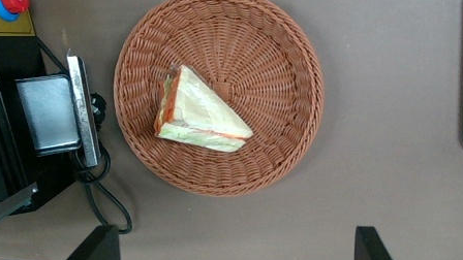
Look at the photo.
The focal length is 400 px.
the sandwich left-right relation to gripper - left
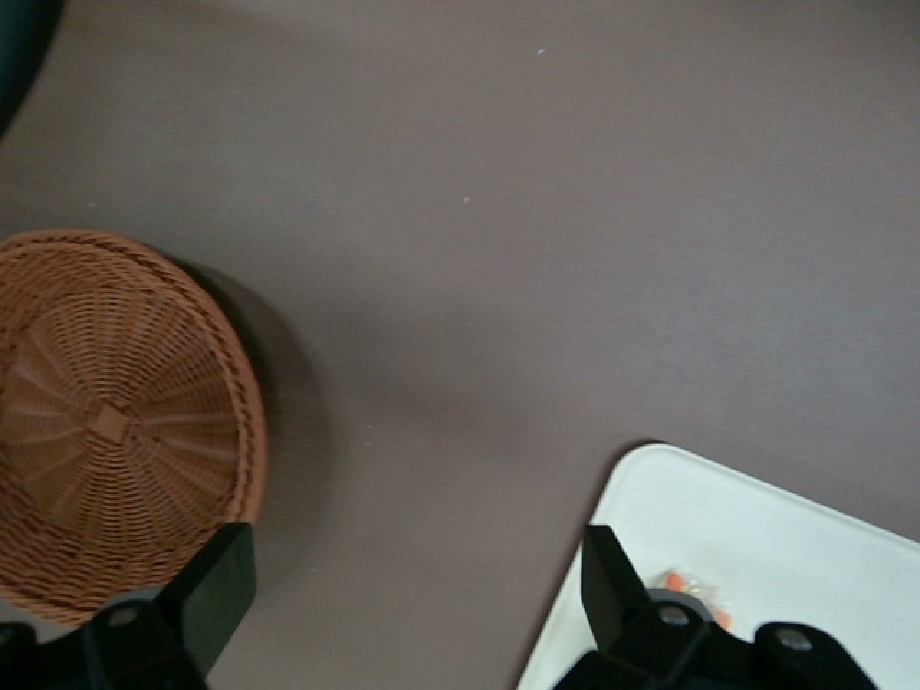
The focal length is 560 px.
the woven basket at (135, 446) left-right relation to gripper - left
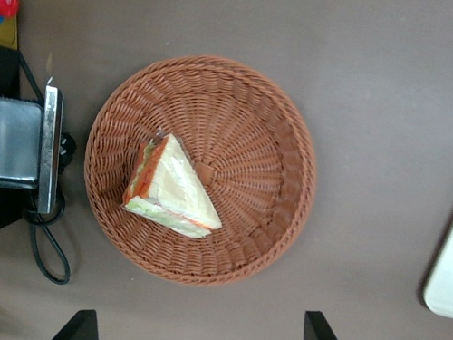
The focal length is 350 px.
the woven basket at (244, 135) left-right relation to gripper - right
